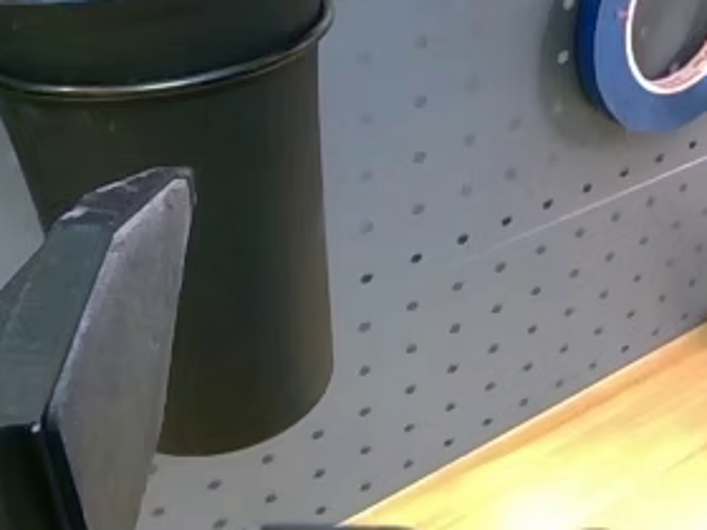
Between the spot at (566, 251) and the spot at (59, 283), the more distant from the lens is the spot at (566, 251).
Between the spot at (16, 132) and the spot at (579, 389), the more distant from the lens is the spot at (579, 389).
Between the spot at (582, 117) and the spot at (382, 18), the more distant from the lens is the spot at (582, 117).
